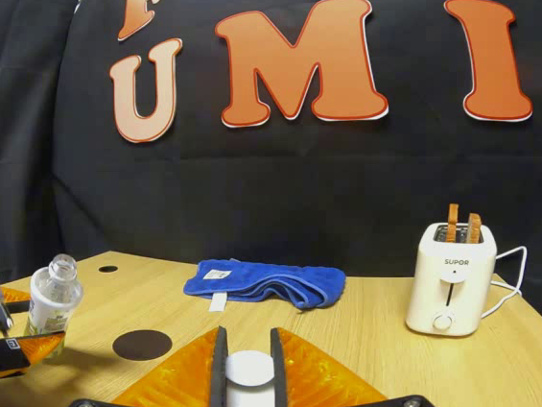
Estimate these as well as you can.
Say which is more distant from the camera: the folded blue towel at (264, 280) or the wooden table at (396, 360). The folded blue towel, it's more distant.
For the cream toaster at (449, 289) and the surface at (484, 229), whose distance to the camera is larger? My answer is the surface at (484, 229).
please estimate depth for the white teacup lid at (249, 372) It's roughly 11.1 cm from the lens.
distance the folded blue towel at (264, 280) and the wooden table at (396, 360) ~31.1 cm
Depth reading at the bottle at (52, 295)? It's about 23.5 cm away.
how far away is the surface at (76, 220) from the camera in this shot Close to 95.0 cm.
